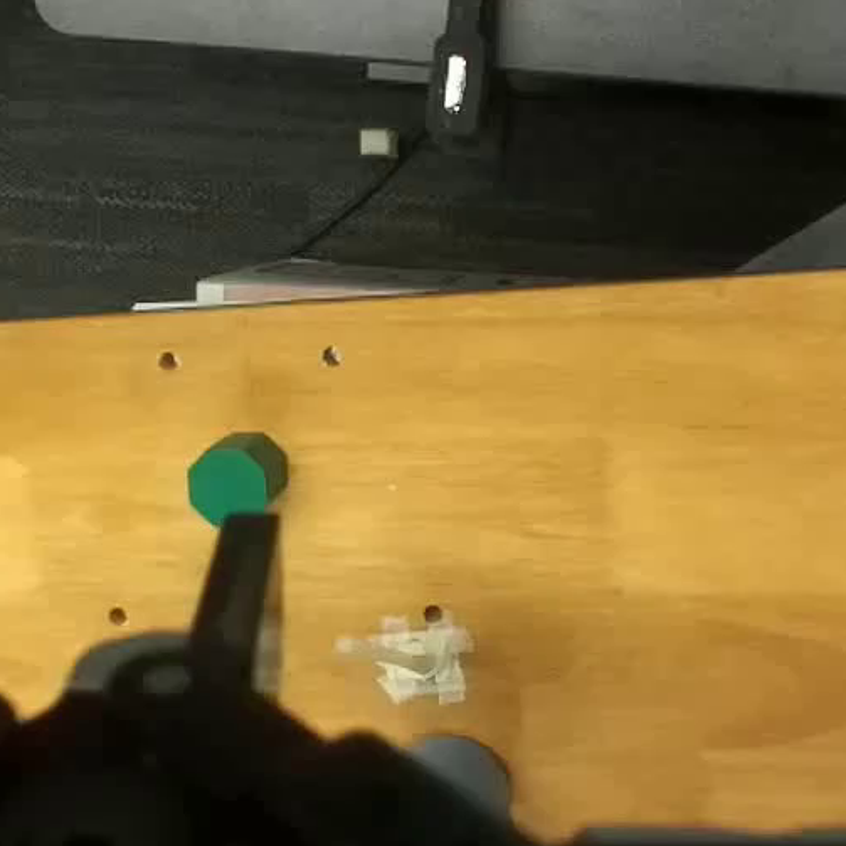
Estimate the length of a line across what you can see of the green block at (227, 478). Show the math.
Physical span ~ 4.7 cm
Edge pixels: (189, 490), (287, 460)
Span in pixels = sqrt((287 - 189)**2 + (490 - 460)**2) = 102 px
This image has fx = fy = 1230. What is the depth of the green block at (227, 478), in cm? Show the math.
Depth = focal length * physical span / span in pixels = 1230 * 4.7 / 102 = 56.7 cm
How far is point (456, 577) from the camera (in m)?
0.583
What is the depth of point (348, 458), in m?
0.583
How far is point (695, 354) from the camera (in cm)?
54.6
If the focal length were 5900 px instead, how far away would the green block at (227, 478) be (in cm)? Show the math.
Depth = focal length * physical span / span in pixels = 5900 * 4.7 / 102 = 271.9 cm
